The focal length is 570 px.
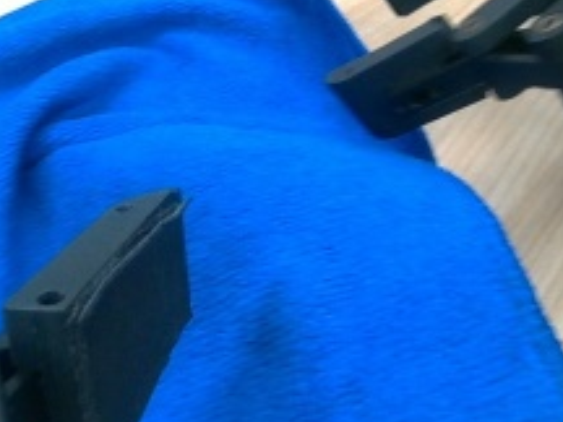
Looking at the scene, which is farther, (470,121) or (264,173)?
(470,121)

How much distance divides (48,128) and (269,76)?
8.5 cm

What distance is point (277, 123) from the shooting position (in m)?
0.215

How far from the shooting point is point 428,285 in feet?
0.401

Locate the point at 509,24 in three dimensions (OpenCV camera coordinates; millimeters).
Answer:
(56, -46, 133)

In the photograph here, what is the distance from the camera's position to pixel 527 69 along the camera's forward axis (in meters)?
0.129

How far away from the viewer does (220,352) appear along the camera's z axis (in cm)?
12.6

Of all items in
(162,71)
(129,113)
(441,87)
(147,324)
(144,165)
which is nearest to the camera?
(147,324)

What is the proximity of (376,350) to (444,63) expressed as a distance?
0.246ft

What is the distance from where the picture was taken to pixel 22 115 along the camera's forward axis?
193 millimetres

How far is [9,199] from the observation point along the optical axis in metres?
0.176

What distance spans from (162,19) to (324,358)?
0.175m

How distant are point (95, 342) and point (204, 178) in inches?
3.42

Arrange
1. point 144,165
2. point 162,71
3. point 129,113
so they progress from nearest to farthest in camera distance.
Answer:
point 144,165, point 129,113, point 162,71

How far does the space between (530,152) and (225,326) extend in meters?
0.142

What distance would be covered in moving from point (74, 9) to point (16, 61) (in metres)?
0.032

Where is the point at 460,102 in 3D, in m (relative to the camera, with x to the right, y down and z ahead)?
(0.048, -0.029, 0.148)

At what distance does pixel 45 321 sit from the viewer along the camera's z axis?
6.8 centimetres

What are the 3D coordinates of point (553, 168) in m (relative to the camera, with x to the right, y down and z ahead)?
(0.103, -0.016, 0.203)

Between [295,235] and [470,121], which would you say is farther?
[470,121]

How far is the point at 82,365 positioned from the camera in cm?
6.9

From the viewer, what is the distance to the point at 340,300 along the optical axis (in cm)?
12.6

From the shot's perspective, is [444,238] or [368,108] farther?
[368,108]
